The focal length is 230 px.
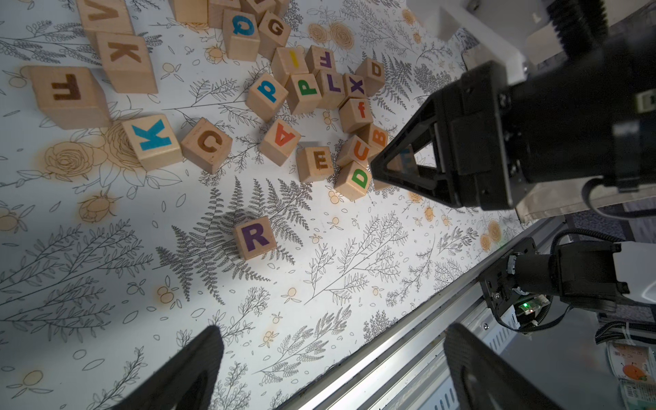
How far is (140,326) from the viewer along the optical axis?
18.0 centimetres

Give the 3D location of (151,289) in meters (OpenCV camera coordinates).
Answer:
(-0.146, 0.066, 0.186)

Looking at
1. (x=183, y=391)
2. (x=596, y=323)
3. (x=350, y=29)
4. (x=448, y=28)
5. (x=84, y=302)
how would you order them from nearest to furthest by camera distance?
(x=183, y=391), (x=448, y=28), (x=84, y=302), (x=350, y=29), (x=596, y=323)

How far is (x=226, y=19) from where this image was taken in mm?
228

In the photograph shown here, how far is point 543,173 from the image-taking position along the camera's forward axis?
11.9cm

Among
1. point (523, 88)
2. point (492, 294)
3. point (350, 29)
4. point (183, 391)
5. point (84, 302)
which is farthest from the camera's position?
point (492, 294)

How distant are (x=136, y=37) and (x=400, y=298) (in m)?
0.368

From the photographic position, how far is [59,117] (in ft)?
0.539

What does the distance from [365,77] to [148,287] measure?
0.320 meters

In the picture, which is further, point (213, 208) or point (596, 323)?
point (596, 323)

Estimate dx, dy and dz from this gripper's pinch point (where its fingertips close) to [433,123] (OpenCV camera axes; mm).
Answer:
(63, -97, 47)

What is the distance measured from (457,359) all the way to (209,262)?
20.1 centimetres

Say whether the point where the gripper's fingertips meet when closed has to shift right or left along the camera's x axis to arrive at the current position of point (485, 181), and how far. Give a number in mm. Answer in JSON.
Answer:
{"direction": "right", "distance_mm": 76}

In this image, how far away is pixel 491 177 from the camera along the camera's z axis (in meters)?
0.111

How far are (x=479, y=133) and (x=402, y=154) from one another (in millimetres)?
67

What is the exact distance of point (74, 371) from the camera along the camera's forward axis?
15.9cm

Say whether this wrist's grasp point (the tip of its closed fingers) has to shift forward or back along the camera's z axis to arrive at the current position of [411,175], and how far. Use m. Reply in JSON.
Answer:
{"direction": "forward", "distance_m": 0.075}

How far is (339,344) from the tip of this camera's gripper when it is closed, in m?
0.184

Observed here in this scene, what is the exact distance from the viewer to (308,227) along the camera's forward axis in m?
0.260

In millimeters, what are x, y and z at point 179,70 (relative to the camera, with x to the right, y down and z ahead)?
(-148, -122, 225)

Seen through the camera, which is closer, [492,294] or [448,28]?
[448,28]

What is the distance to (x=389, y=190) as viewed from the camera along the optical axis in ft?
1.073

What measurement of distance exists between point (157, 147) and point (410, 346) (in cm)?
34.1

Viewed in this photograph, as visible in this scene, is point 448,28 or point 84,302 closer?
point 448,28

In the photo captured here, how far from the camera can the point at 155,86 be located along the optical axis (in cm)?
20.3

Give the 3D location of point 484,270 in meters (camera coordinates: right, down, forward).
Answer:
(0.265, 0.108, 0.396)

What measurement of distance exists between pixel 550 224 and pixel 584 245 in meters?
0.232
